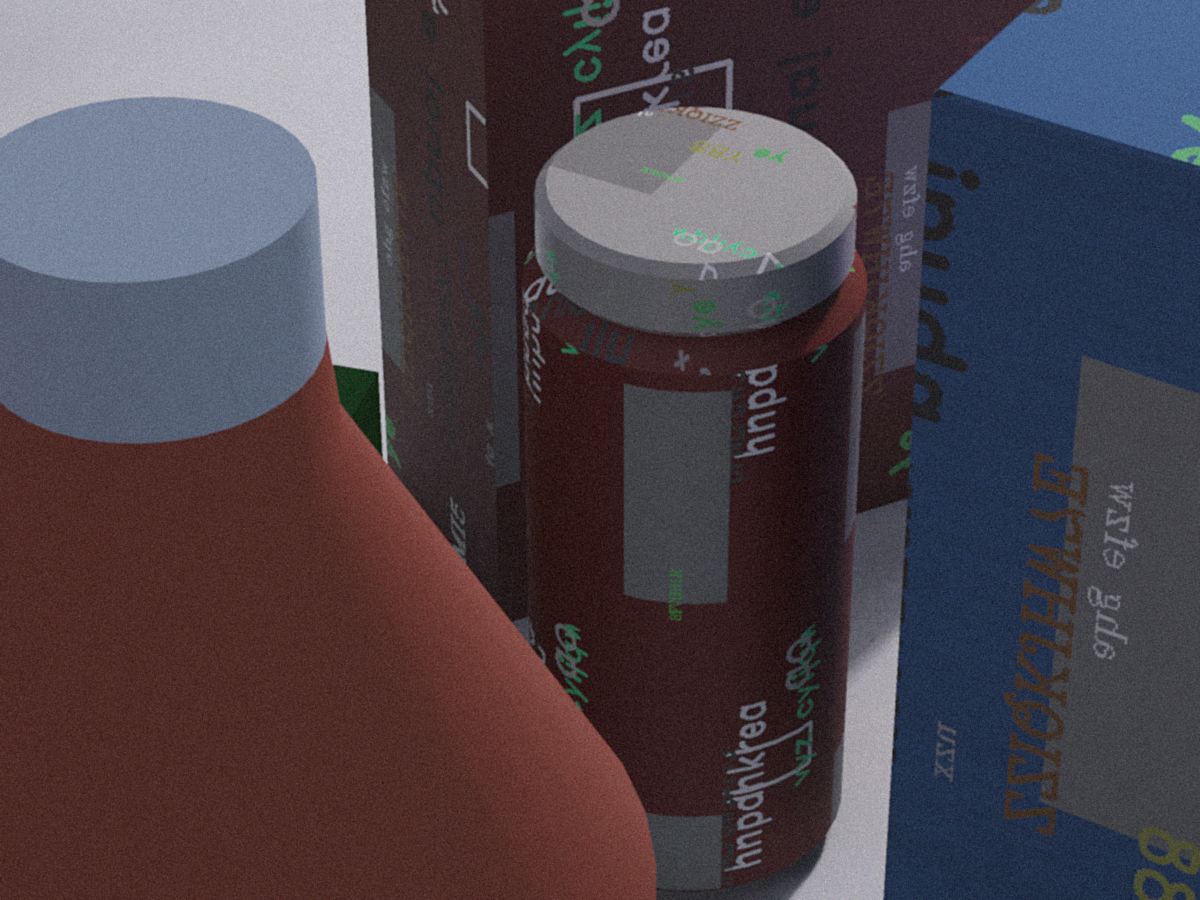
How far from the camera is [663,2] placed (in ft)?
2.19

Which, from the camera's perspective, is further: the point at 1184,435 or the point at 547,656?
the point at 547,656

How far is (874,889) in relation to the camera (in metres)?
0.67

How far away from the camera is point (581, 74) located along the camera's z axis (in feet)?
2.19

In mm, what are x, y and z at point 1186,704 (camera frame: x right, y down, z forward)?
(97, 42, 566)

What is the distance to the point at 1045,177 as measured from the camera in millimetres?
527

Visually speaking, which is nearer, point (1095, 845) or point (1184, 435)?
point (1184, 435)

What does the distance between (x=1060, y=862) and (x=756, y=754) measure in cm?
6.9

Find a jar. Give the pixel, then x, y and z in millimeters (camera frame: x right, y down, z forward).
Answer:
(699, 472), at (18, 4, 602)

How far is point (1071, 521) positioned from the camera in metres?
0.56

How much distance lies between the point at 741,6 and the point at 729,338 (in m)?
0.11

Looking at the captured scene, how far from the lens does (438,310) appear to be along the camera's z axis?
2.351 ft

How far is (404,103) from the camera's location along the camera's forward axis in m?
0.70

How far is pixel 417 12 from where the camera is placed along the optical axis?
2.232 ft

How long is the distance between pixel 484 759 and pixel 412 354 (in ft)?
1.43

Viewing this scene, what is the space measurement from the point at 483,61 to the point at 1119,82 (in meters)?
0.16

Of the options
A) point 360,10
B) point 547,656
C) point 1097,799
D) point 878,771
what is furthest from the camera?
point 360,10

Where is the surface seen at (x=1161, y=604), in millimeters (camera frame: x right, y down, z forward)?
(92, 25, 558)
